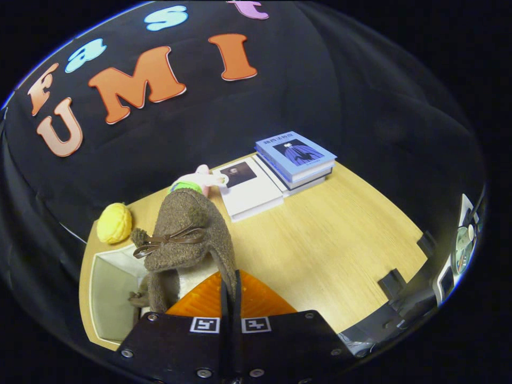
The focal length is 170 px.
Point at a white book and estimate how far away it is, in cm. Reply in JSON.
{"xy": [252, 193], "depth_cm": 49.8}
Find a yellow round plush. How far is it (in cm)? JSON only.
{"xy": [114, 224], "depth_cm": 48.8}
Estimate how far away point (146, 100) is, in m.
0.51
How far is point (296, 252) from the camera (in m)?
0.36
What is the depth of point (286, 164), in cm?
45.6
